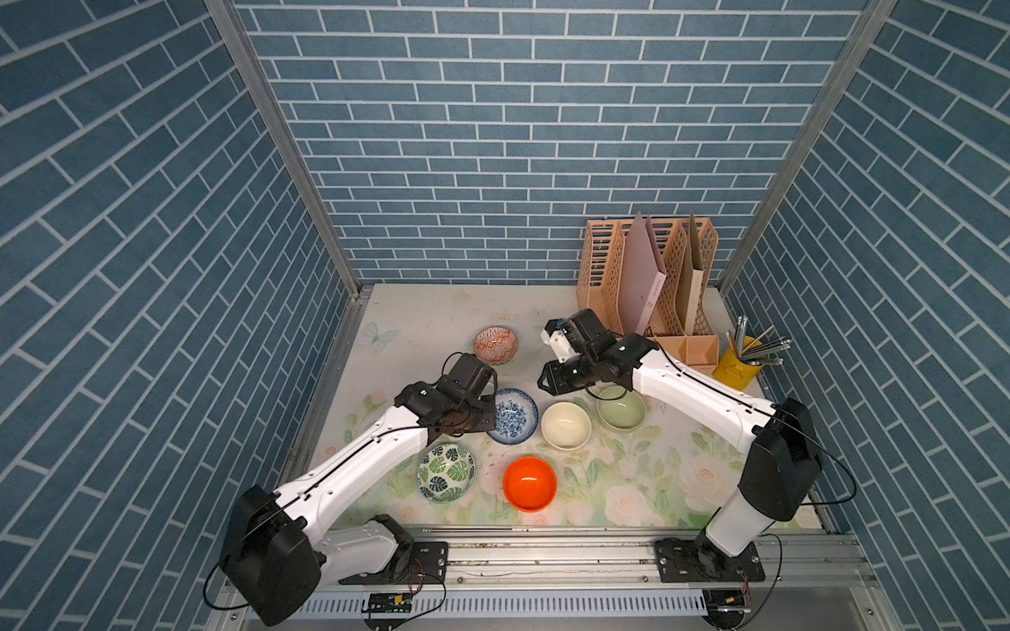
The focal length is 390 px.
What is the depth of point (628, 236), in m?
1.041
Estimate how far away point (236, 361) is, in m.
0.758
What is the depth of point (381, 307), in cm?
119.3
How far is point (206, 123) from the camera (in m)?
0.687
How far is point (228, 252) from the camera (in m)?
0.735
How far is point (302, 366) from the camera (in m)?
0.992
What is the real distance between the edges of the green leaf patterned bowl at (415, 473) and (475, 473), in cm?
12.7
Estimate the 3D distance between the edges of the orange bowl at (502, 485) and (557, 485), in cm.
11.6
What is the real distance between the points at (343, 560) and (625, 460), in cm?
59.9
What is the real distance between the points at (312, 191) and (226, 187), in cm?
26.7
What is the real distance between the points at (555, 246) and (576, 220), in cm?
10.8
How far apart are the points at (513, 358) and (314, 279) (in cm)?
58.1
